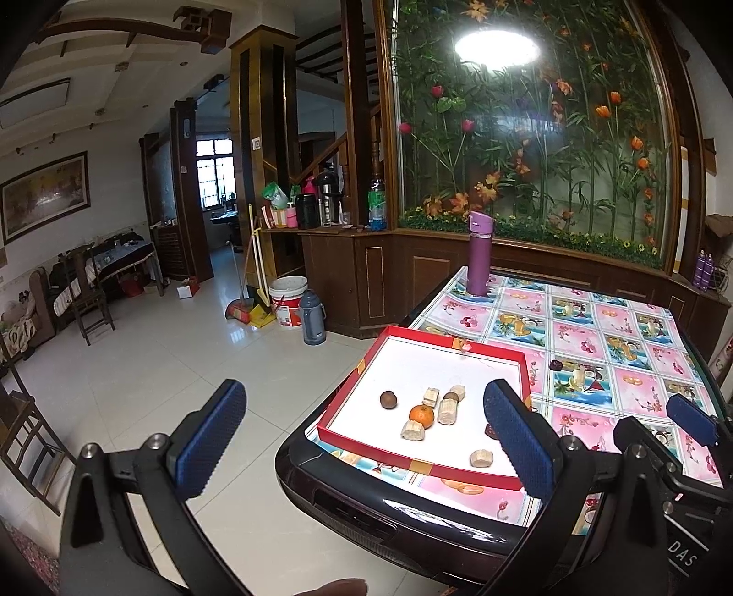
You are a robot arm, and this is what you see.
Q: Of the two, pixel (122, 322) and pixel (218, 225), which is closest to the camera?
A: That's pixel (122, 322).
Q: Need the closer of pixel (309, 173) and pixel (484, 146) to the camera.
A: Looks like pixel (484, 146).
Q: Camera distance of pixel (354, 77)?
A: 137 centimetres or so.
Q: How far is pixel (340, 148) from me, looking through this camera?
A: I'd say 180 centimetres.
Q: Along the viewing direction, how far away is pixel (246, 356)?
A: Around 178 centimetres.
